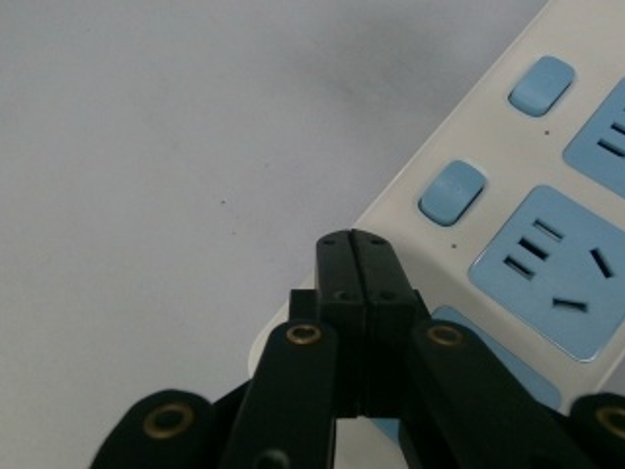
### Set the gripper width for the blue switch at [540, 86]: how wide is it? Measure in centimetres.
Looks like 1.1 centimetres.

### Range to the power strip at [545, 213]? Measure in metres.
It's roughly 0.110 metres from the lens.

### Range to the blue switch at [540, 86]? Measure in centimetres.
Looks like 12.0 centimetres.

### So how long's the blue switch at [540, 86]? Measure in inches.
I'd say 0.8 inches.

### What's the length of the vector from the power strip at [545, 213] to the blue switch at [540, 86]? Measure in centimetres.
They're about 3.8 centimetres apart.

